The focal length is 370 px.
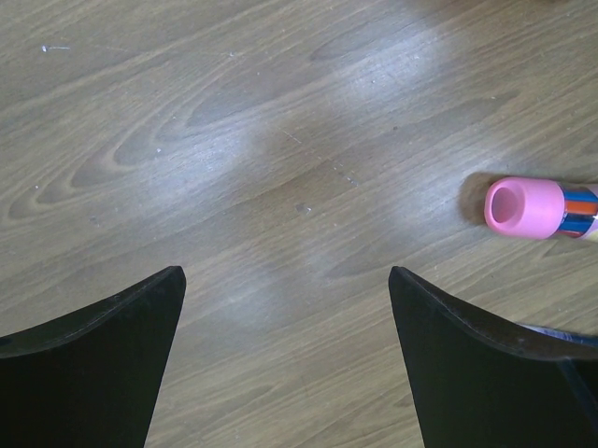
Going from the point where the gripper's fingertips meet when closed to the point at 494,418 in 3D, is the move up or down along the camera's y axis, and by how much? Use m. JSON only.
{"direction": "down", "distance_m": 0.018}

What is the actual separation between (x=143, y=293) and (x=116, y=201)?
17.5 cm

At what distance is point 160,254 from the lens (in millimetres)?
272

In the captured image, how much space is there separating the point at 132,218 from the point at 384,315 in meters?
0.208

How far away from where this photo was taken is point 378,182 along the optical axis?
0.270 m

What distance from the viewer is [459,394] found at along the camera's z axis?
8.5 centimetres

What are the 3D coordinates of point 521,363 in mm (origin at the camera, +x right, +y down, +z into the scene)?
(37, 23, 61)

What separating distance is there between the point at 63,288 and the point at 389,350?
26.1 cm

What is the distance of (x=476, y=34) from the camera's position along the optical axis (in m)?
0.252

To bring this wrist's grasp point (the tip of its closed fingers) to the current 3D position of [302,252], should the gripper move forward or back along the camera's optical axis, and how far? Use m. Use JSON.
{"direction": "forward", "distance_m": 0.130}

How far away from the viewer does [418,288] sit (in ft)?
0.381

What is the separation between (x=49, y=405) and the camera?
0.071 metres

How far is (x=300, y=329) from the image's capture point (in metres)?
0.293

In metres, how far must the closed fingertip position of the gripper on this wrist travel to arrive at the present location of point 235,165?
0.135

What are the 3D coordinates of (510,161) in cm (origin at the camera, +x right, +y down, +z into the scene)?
(15.8, -5.1, 27.3)

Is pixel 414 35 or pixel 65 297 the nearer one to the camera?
pixel 414 35

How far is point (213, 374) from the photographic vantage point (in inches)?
11.72

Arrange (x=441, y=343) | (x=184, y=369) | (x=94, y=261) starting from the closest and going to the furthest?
(x=441, y=343), (x=94, y=261), (x=184, y=369)

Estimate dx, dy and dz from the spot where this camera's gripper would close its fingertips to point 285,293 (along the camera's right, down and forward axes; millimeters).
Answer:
(-6, 32, 136)

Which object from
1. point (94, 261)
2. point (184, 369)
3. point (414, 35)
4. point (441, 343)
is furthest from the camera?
point (184, 369)

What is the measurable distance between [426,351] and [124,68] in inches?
9.84

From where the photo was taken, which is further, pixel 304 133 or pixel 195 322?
pixel 195 322

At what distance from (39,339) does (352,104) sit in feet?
0.756

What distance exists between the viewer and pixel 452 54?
0.253 m

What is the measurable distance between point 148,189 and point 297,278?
0.128 m

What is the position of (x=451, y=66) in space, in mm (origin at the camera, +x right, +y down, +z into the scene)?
(106, -114, 255)
